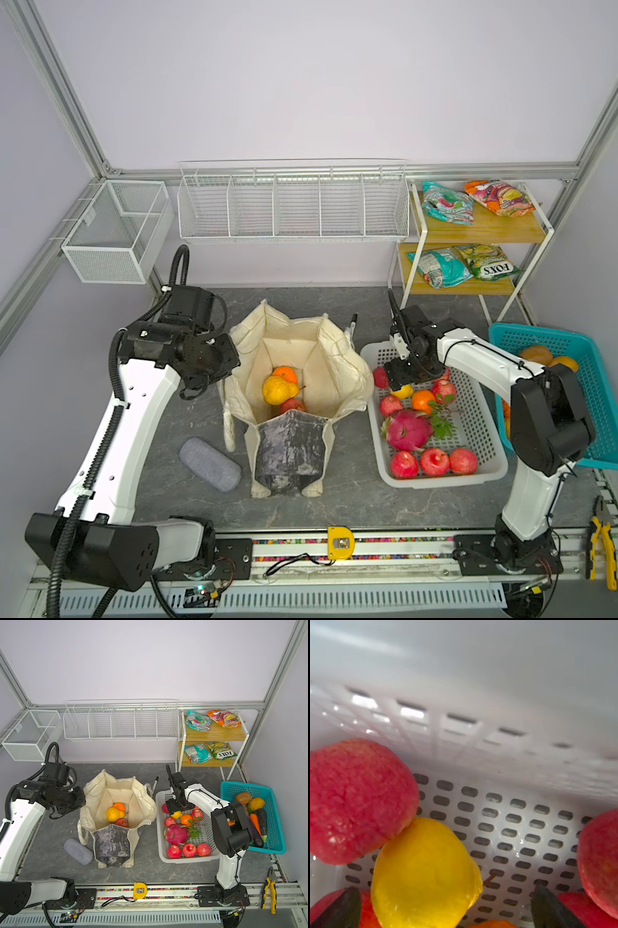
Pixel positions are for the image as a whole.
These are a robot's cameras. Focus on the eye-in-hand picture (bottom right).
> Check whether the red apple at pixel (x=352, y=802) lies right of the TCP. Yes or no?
No
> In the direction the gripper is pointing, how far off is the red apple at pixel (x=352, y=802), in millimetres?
7 mm
